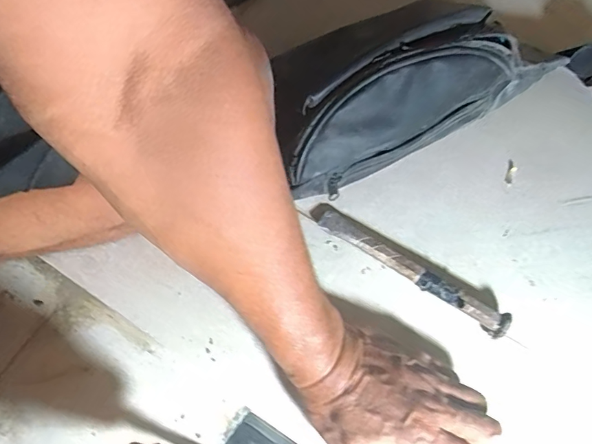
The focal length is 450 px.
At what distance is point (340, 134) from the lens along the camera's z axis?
1.286 ft

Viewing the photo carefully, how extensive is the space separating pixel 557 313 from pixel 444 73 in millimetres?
237

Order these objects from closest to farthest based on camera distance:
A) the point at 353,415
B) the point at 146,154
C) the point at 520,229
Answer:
1. the point at 146,154
2. the point at 353,415
3. the point at 520,229

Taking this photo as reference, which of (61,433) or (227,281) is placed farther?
(61,433)

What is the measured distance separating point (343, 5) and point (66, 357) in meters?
0.535

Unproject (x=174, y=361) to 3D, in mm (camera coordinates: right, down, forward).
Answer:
(-133, 153, 486)

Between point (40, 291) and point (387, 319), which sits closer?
point (387, 319)

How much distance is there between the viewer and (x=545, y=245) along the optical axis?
1.411 ft

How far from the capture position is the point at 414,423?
31.2 cm

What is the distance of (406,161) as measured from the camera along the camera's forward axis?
44.0 centimetres

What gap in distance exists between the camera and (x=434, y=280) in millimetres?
394

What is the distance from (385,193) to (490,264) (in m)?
0.118

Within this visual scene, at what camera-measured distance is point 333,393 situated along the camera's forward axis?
0.323m

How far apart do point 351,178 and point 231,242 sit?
21.1 cm

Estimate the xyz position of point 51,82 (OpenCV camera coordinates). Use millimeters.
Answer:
(-91, -52, 164)

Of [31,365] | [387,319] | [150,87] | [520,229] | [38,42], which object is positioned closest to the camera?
[38,42]

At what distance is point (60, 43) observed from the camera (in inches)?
5.96

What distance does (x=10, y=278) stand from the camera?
512 mm

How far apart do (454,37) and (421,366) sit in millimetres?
280

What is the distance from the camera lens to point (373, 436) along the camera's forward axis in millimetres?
309

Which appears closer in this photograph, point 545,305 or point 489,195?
point 545,305

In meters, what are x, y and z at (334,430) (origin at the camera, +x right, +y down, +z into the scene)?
(0.028, 0.150, 0.323)

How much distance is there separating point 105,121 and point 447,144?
35.1cm
